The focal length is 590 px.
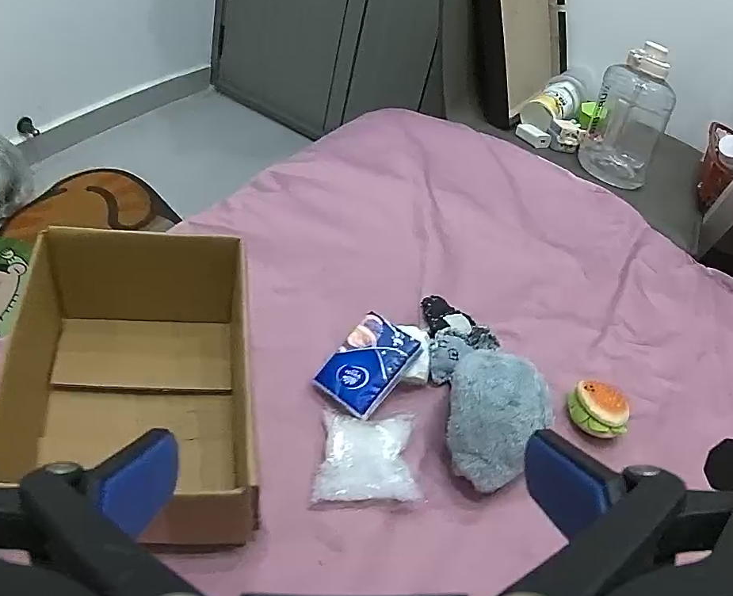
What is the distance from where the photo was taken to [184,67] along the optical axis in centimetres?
161.8

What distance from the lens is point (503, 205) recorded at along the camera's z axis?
667mm

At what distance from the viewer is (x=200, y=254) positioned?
0.418m

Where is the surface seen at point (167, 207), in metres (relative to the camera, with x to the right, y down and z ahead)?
(-0.454, -0.207, 1.290)

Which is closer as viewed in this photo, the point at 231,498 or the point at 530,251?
the point at 231,498

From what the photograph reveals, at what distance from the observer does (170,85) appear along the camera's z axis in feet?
5.230

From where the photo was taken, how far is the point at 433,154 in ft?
2.332

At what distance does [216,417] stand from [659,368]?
1.358ft

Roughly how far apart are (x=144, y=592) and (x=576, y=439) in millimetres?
443

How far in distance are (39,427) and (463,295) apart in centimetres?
38.7

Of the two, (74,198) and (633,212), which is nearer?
(633,212)

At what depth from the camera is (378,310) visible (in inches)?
20.77

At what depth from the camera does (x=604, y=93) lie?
828 millimetres

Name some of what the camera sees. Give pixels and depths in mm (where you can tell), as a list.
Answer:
- grey plush [491, 416]: 390 mm
- large clear water jug [628, 124]
- black-and-white sock [450, 314]: 513 mm
- blue tissue pack [368, 375]: 438 mm
- open cardboard box [136, 370]: 426 mm
- pink bedspread [518, 243]: 623 mm

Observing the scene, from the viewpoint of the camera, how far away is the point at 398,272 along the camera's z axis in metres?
0.565

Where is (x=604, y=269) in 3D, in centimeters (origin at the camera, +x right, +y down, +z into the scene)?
(26.6, -3.2, 62.4)

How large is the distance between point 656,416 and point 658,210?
0.457m

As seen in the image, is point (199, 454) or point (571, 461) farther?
point (199, 454)
